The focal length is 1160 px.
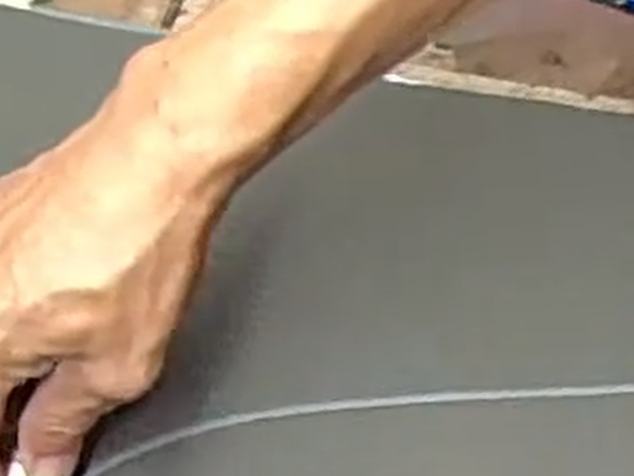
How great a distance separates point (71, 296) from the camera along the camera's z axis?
352 mm

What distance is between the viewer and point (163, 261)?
1.168ft

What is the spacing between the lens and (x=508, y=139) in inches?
19.42

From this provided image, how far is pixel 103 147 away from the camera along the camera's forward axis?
36.2 cm

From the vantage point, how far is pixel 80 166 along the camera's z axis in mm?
364

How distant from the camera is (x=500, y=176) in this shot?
0.497m

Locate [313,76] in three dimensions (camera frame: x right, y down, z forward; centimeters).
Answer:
(-0.1, -4.8, 34.7)

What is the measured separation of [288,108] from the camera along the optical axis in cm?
34.9

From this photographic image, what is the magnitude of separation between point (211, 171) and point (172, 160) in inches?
0.47

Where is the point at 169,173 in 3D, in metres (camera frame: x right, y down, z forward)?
(-0.043, -0.019, 0.348)

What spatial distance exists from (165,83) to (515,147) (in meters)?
0.192

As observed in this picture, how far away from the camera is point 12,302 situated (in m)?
0.355

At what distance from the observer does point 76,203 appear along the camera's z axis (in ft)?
1.180

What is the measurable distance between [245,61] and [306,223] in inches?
6.34

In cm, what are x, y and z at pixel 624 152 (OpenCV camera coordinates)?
(13.1, -3.6, 48.6)
